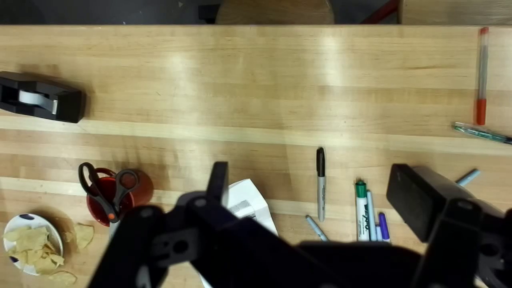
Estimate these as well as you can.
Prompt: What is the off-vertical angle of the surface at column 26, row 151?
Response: 90 deg.

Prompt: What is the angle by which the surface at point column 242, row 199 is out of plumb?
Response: 59 deg.

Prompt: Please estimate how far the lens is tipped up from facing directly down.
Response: 11 deg.

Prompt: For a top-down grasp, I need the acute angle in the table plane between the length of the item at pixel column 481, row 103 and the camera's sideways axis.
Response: 88 deg.

